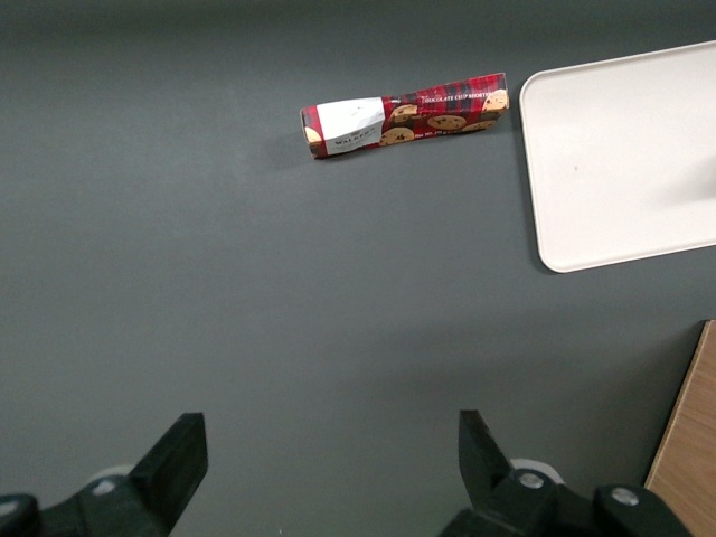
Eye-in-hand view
How far does the arm still need to advance before the fingertips are even with the red cookie box located at x=463, y=106? A rough figure will do.
=> About 36 cm
In the gripper's own frame, what's the up/down move from the current aim to the red cookie box located at x=463, y=106? A rough figure will do.
=> 19 cm up
Is the red cookie box located at x=463, y=106 left or right of the gripper, and by how much? A rough figure will do.
=> 13 cm right
